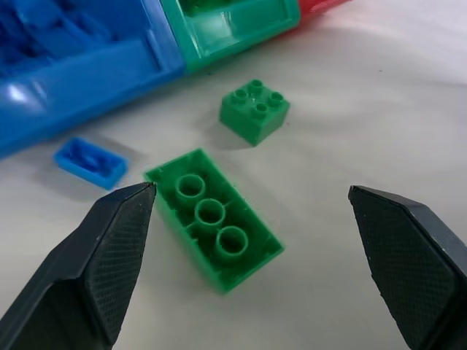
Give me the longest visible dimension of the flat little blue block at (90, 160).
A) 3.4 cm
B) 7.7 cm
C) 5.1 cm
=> A
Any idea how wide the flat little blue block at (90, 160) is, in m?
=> 0.018 m
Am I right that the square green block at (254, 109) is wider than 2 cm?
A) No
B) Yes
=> B
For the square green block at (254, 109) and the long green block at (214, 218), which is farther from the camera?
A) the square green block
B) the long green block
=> A
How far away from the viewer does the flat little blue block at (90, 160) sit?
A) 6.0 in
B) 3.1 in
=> A
